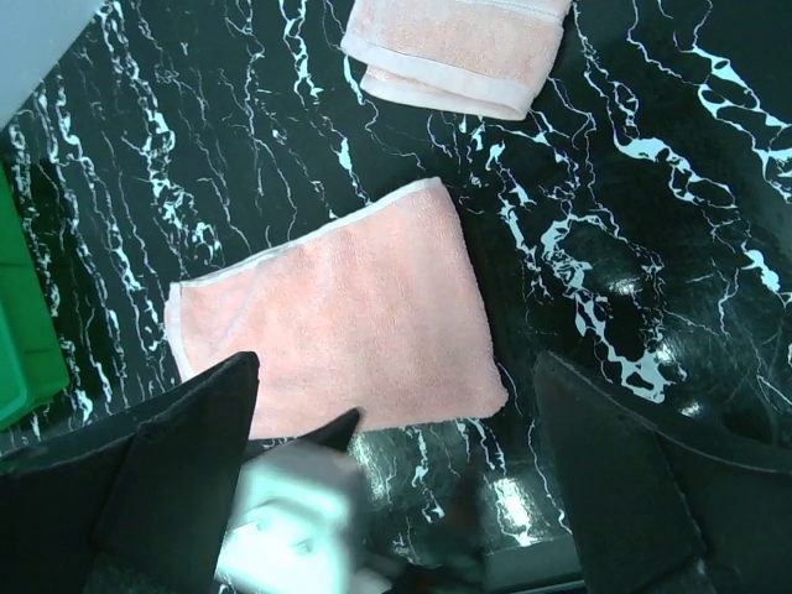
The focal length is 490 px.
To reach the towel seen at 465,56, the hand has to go right.
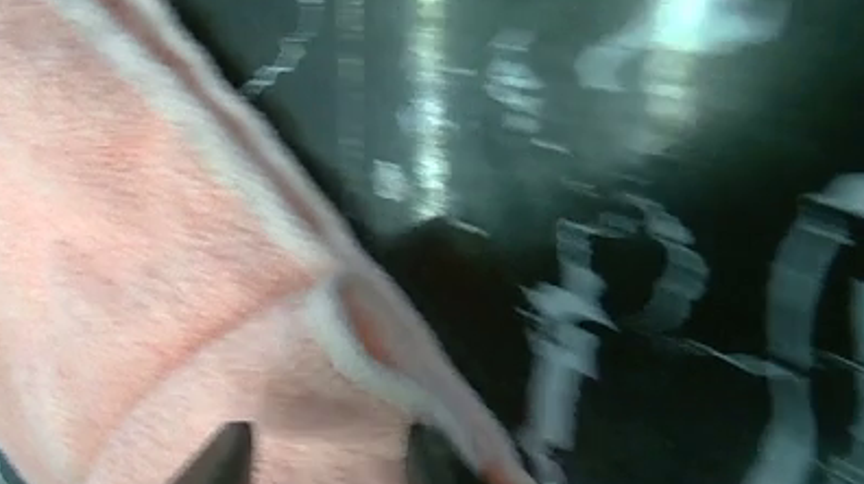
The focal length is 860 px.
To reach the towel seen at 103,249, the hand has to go left.
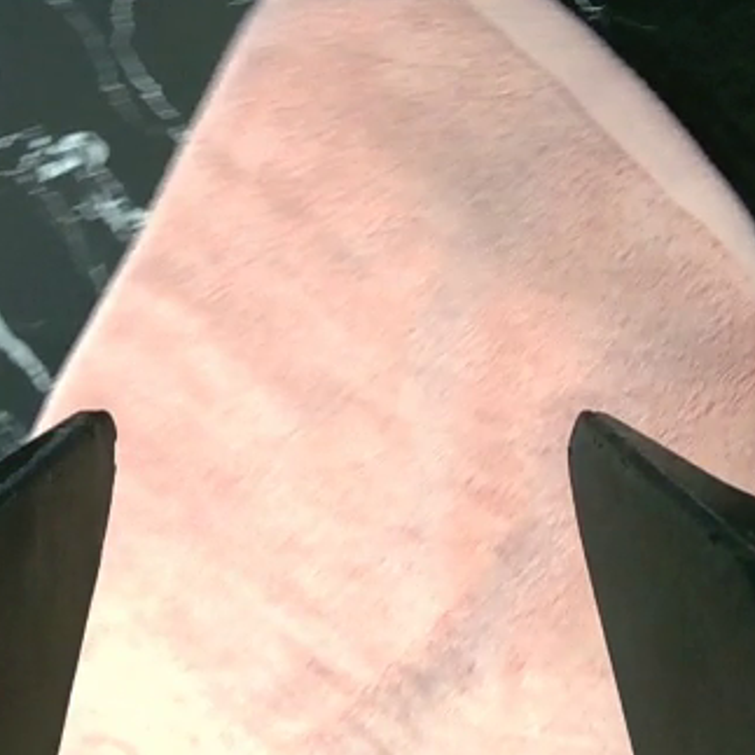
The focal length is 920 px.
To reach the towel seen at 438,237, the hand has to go right.
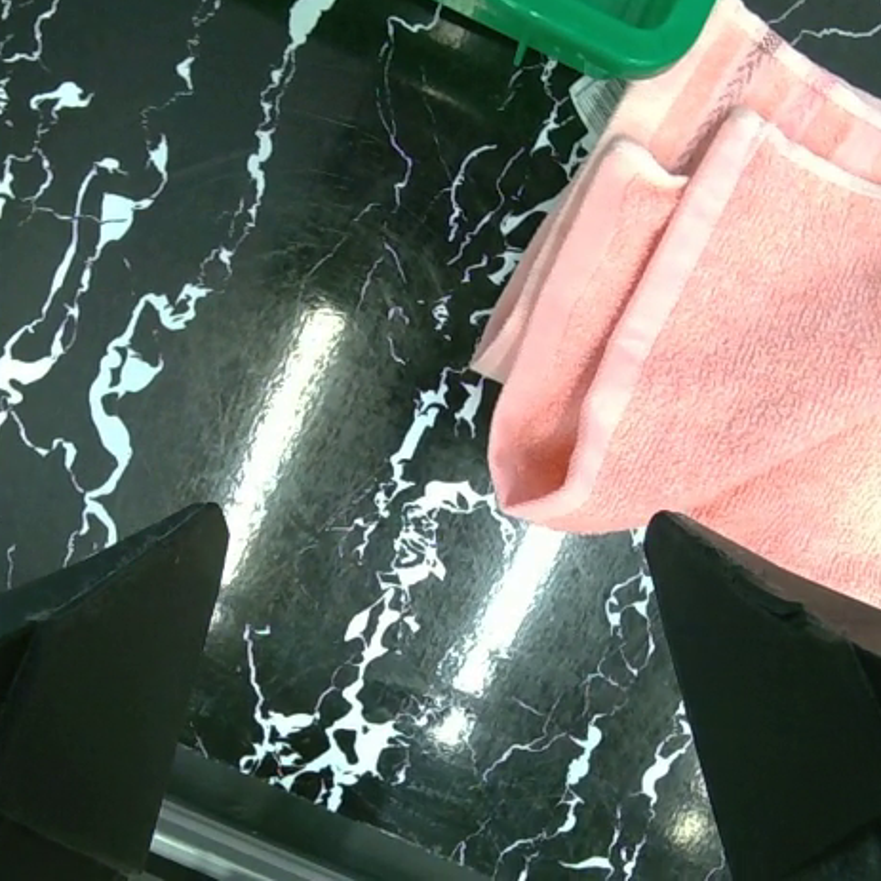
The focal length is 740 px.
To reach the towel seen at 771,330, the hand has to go right.
